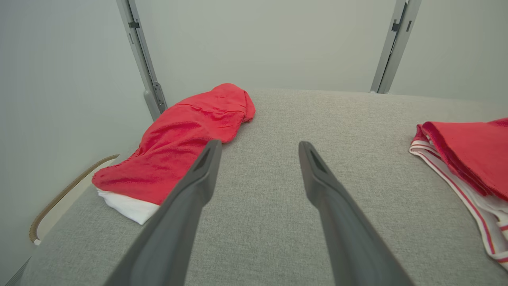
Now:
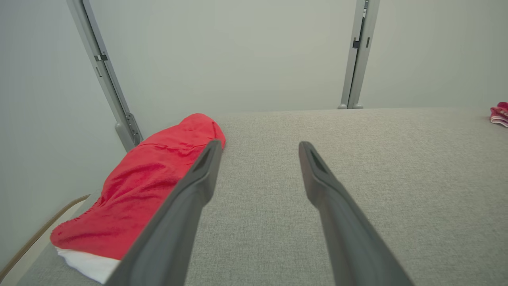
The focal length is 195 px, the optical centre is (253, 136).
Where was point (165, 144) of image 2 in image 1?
[199, 106]
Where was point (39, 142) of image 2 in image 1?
[75, 100]
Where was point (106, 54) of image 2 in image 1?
[139, 21]
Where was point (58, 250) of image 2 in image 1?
[99, 191]
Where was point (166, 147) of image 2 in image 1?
[200, 109]
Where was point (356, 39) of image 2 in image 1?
[397, 21]
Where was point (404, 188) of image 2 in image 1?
[438, 171]
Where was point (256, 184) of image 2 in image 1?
[285, 153]
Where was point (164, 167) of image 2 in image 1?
[200, 126]
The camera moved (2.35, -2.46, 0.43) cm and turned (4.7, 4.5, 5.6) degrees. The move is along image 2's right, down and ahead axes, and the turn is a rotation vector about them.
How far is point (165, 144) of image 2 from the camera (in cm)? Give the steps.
Match in image 1: (199, 106)
Lens distortion: small
With the camera's turn undone = (199, 106) rotated by (-4.7, -4.5, -5.6) degrees = (181, 128)
Disparity in x = 181 − 165 = 16 px
Pixels from centre = 181 − 253 = -72 px
Depth = (focal length × move right − pixels from centre × move ahead) ÷ disparity = (195 × 2.35 − (-72) × 0.43) ÷ 16 = (458.25 − (-30.96)) ÷ 16 = 489.21 ÷ 16 = 30.6 cm
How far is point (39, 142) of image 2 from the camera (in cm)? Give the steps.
Match in image 1: (75, 100)
Lens distortion: too large to triangulate
Depth by eye ≈ 47.7 cm
